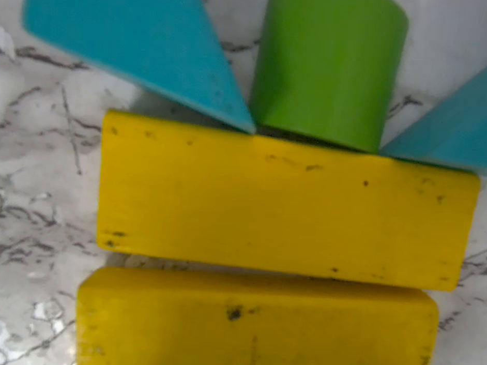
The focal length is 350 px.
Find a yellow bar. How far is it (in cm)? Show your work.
Location: (207, 194)
Opposite edges: (101, 179), (466, 240)
Apparent size = sqrt((466 - 101)^2 + (240 - 179)^2) = 370 px
Actual size ≈ 8.8 cm
Depth = focal length * actual size / apparent size = 350 * 8.8 / 370 = 8.3 cm
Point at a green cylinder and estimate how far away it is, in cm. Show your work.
Location: (334, 24)
Opposite edges: (261, 43), (395, 75)
Apparent size = sqrt((395 - 261)^2 + (75 - 43)^2) = 138 px
Actual size ≈ 3.2 cm
Depth = focal length * actual size / apparent size = 350 * 3.2 / 138 = 8.1 cm
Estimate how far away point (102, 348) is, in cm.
8.1
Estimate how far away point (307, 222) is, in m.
0.08
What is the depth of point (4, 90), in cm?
8.3
